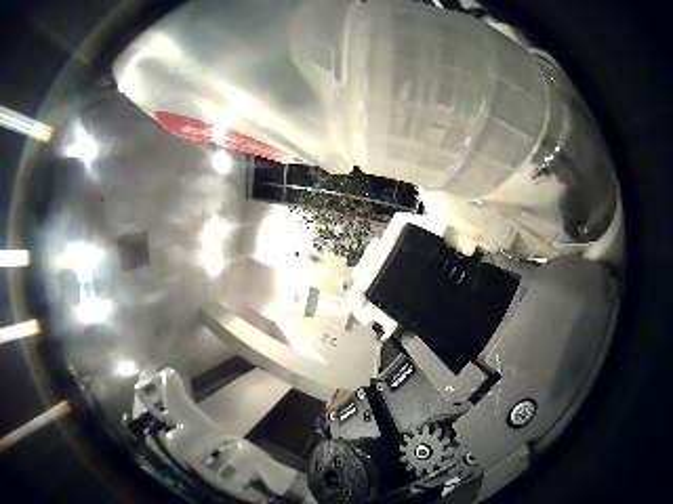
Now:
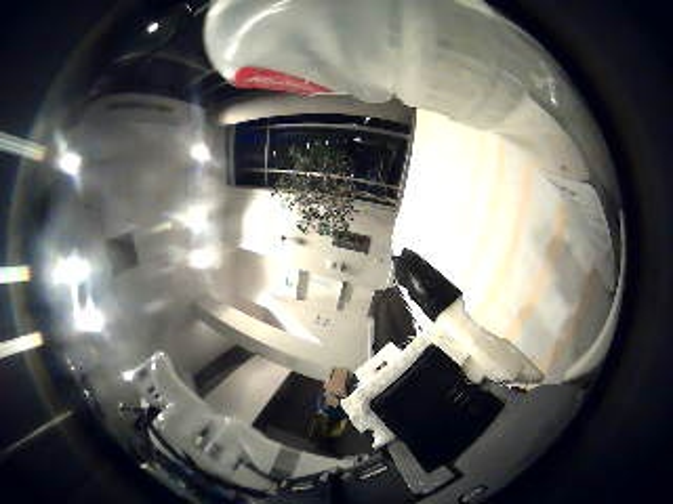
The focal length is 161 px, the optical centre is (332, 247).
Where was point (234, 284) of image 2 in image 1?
[243, 295]
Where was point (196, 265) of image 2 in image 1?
[206, 272]
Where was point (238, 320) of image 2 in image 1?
[243, 330]
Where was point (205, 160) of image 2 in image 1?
[224, 170]
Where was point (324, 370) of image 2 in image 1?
[327, 390]
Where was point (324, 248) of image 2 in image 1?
[338, 268]
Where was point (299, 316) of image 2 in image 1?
[305, 332]
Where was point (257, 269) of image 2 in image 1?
[267, 283]
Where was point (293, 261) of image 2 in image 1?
[304, 278]
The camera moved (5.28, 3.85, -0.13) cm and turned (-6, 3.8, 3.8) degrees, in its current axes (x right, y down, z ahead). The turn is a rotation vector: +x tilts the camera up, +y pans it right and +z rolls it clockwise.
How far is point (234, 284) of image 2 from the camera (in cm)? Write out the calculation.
Same point in image 1: (243, 295)
Lens distortion: too large to triangulate
Depth ~ 406.8 cm
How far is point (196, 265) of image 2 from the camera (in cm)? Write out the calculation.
Same point in image 1: (206, 272)
Lens distortion: too large to triangulate
Depth ~ 291.5 cm
